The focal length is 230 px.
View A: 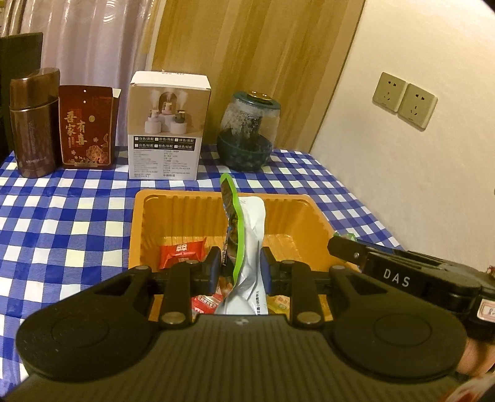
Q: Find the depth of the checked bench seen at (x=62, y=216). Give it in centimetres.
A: 27.4 cm
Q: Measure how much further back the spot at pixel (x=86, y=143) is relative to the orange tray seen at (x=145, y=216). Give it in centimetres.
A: 7.6 cm
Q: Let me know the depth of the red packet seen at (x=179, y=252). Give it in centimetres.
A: 26.6 cm
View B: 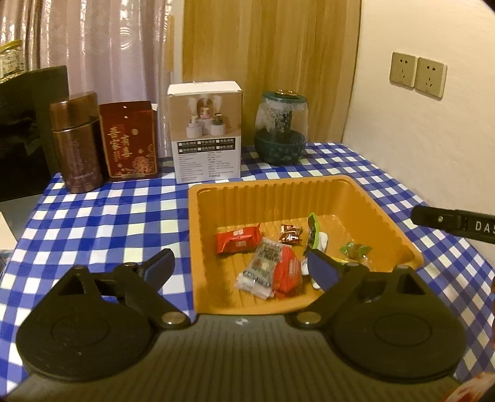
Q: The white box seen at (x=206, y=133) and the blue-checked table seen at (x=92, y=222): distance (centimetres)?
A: 25.7 cm
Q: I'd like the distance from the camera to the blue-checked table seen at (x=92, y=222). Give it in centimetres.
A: 33.0 cm
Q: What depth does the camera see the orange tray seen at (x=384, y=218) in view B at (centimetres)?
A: 28.0 cm
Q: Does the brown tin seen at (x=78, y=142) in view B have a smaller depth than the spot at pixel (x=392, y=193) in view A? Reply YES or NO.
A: YES
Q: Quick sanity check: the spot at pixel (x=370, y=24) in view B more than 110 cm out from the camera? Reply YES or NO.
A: NO
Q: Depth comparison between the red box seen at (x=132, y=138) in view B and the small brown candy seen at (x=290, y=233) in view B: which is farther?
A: the red box
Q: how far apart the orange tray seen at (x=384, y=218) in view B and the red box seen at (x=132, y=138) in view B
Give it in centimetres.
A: 45.3 cm
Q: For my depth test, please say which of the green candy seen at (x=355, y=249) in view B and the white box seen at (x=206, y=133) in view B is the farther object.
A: the white box
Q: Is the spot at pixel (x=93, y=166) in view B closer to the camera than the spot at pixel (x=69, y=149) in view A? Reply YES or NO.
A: NO
